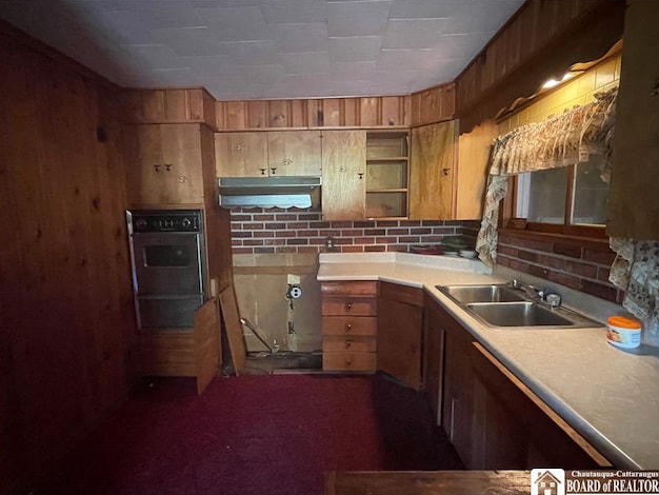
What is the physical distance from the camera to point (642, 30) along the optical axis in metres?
0.83

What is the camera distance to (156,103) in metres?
2.25

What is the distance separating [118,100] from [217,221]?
112 cm

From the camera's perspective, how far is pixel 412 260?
2.73m

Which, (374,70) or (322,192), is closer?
(374,70)

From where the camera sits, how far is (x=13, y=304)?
142 centimetres

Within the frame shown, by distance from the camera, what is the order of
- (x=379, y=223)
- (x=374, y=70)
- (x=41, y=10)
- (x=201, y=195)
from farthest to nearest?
1. (x=379, y=223)
2. (x=201, y=195)
3. (x=374, y=70)
4. (x=41, y=10)

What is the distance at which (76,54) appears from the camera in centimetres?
173

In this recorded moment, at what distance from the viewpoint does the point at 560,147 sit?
1.44 m

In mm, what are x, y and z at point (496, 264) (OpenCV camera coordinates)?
(1235, 129, 2205)

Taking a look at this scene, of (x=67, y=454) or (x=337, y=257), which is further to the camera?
(x=337, y=257)

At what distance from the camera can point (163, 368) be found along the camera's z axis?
2448 millimetres

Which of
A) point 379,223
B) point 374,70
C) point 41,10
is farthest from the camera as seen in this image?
point 379,223

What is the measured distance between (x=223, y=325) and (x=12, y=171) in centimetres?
169

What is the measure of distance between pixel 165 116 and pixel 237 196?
2.57 ft

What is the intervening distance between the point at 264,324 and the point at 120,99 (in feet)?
7.25

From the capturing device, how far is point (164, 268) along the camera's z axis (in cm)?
236

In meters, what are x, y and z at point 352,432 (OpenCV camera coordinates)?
(0.14, 1.16, 1.86)

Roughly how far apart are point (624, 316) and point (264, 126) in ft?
8.23

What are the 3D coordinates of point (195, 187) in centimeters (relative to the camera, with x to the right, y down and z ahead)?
(-105, -46, 232)

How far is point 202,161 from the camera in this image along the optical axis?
2.32m

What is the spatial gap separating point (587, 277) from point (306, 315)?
2176mm

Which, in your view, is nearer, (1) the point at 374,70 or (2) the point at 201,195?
(1) the point at 374,70
